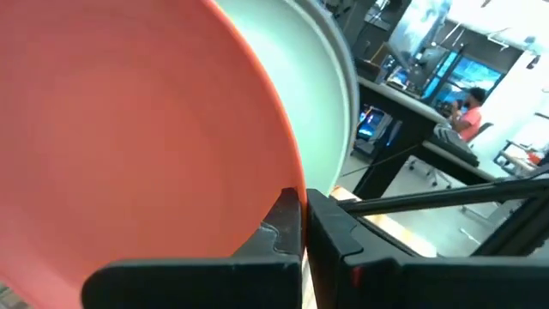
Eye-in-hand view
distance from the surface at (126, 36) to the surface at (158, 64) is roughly 1.8 centimeters
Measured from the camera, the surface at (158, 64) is 12.5 centimeters away.
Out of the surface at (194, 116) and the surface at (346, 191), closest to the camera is the surface at (194, 116).
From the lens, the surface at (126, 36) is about 12.3 centimeters away.
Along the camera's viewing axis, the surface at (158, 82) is 12.8 centimeters out.
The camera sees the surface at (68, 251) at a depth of 15.9 centimeters.
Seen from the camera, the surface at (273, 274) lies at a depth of 3.5 centimeters.
